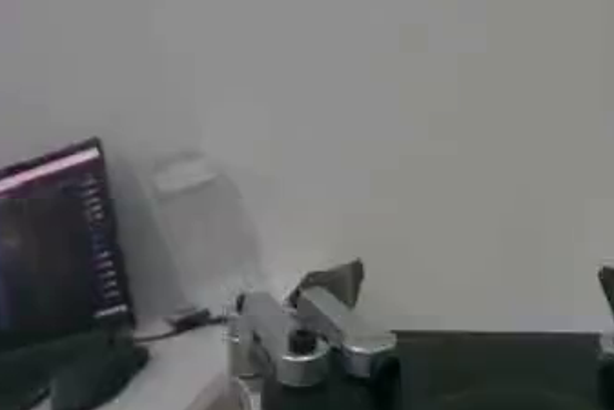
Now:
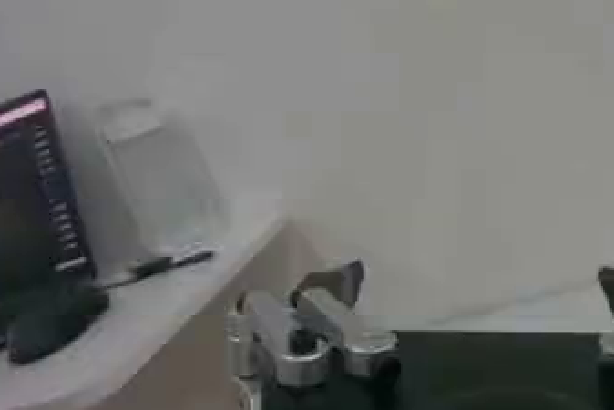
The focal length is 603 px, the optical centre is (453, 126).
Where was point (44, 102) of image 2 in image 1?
[98, 150]
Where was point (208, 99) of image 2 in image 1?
[255, 154]
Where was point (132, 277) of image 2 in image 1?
[171, 330]
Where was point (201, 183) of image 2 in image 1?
[242, 236]
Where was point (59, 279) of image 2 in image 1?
[98, 328]
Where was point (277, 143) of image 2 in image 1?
[320, 199]
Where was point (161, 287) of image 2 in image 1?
[201, 343]
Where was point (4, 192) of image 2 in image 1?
[52, 236]
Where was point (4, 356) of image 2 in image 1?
[45, 408]
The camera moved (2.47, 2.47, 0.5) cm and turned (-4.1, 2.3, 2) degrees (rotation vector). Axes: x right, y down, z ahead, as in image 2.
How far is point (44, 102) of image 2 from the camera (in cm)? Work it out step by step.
In image 1: (98, 150)
Lens distortion: small
With the camera's turn undone = (98, 150) rotated by (4.1, -2.3, -2) degrees = (65, 120)
Parallax in x = 65 - 44 = 21 px
Pixels from centre = 65 - 453 = -388 px
Depth = (focal length · move right - pixels from centre · move ahead) / parallax = (603 · 2.47 - (-388) · 0.5) / 21 = (1489.41 - (-194)) / 21 = 1683.41 / 21 = 80.2 cm
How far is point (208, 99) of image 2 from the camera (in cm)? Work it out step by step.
In image 1: (255, 154)
Lens distortion: small
With the camera's turn undone = (255, 154) rotated by (4.1, -2.3, -2) degrees = (228, 118)
Parallax in x = 228 - 208 = 20 px
Pixels from centre = 228 - 453 = -225 px
Depth = (focal length · move right - pixels from centre · move ahead) / parallax = (603 · 2.47 - (-225) · 0.5) / 20 = (1489.41 - (-112.5)) / 20 = 1601.91 / 20 = 80.1 cm
